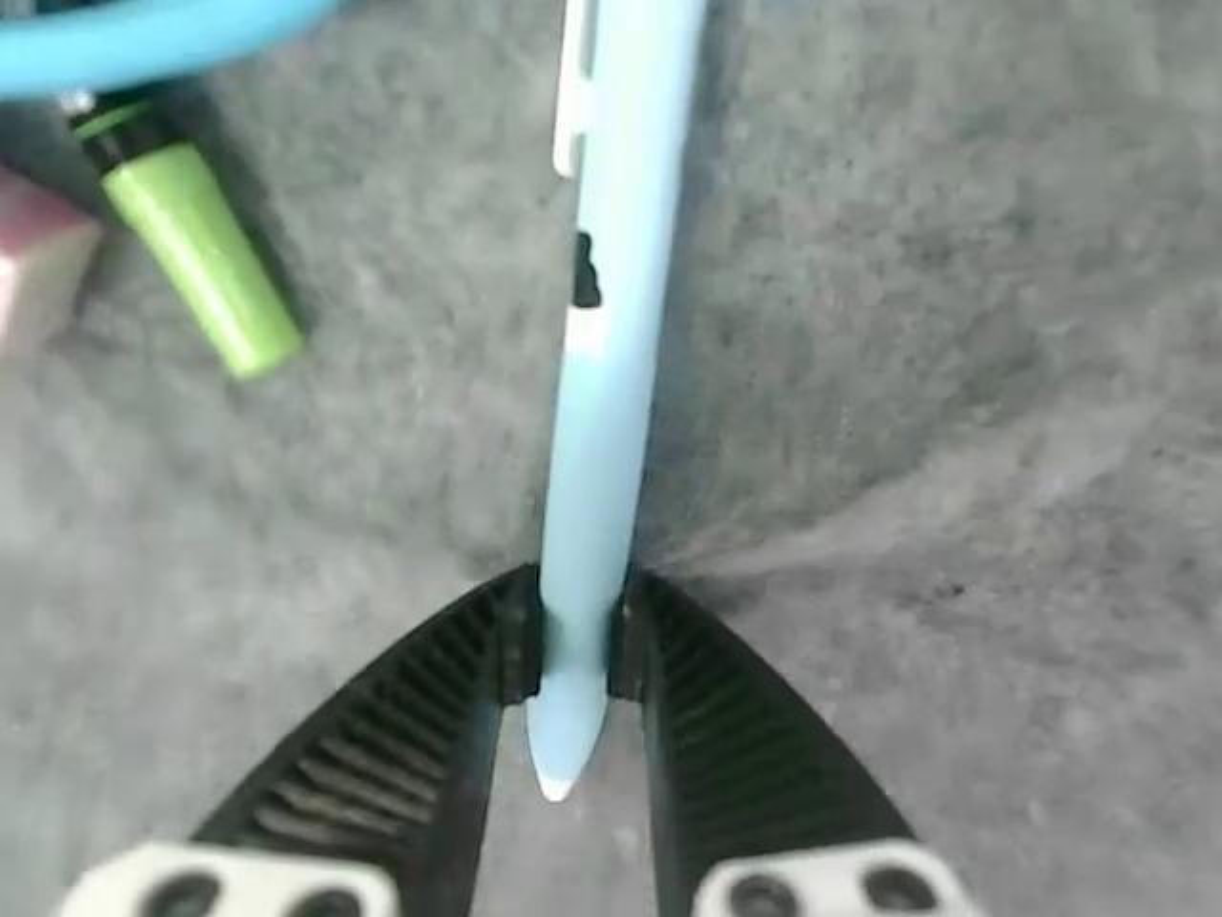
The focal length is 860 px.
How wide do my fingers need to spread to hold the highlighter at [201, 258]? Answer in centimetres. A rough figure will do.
around 1 centimetre
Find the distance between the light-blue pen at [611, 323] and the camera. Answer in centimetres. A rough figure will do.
around 10 centimetres
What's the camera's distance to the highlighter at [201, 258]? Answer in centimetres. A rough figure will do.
around 10 centimetres
